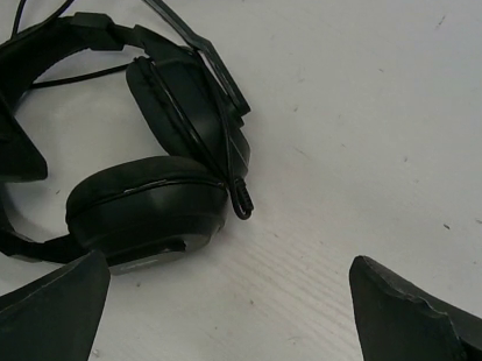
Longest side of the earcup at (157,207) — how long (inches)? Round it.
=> 3in
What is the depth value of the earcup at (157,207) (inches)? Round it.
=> 9in
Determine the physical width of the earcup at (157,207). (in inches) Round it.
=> 2in
